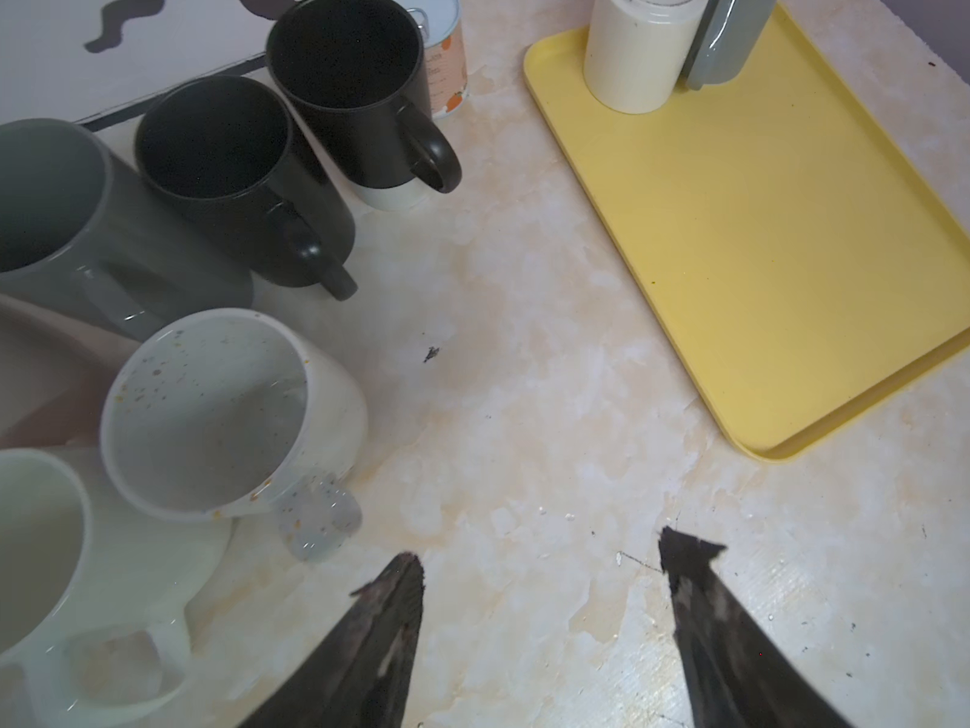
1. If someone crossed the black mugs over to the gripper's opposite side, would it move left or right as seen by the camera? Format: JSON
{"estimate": "right"}
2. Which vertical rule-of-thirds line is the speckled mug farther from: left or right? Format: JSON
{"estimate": "right"}
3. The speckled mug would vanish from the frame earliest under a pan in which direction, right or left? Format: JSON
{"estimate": "right"}
